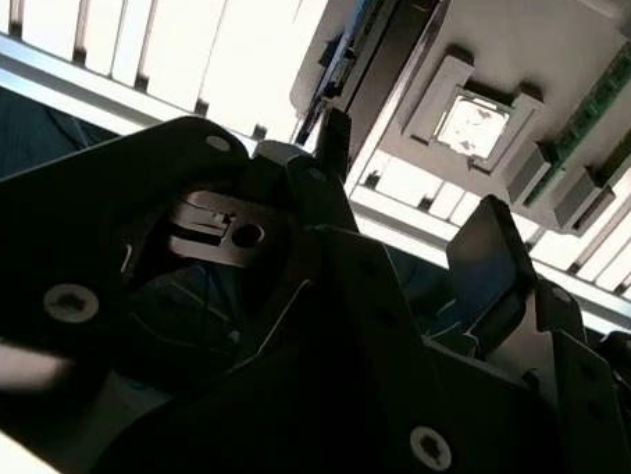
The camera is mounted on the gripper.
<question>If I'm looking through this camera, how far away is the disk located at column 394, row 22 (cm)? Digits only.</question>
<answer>15.8</answer>
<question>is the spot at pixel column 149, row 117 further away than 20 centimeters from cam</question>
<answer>Yes</answer>
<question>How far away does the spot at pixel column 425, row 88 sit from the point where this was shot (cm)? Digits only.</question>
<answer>31.3</answer>
